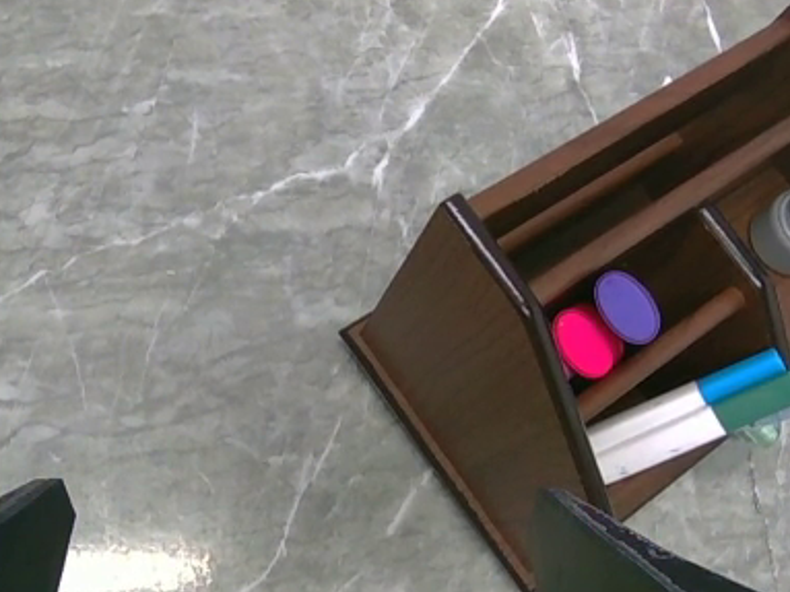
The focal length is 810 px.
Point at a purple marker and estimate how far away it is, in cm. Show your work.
Pixel: (623, 302)
Endpoints: (598, 277), (655, 334)
Size in pixels = √((655 - 598)² + (334 - 277)²) = 81 px
True size ≈ 2.6 cm
Distance from the camera = focal length × true size / size in pixels = 810 × 2.6 / 81 = 26.0 cm
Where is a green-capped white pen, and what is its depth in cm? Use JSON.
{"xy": [692, 417], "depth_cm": 31.0}
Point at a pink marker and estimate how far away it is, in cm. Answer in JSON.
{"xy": [582, 341], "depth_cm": 27.9}
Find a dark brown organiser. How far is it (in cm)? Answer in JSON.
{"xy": [477, 382], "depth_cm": 29.7}
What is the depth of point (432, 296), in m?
0.293
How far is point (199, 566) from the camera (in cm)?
34.6
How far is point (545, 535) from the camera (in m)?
0.140
